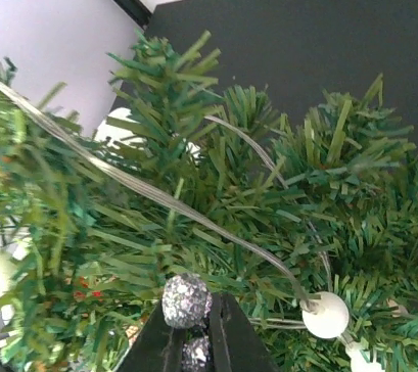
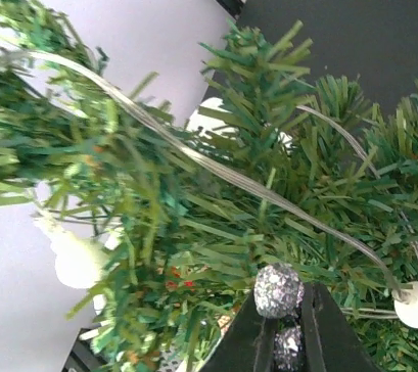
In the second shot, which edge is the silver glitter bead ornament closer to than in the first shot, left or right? right
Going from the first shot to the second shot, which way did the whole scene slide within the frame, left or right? right
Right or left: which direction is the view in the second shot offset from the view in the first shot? left
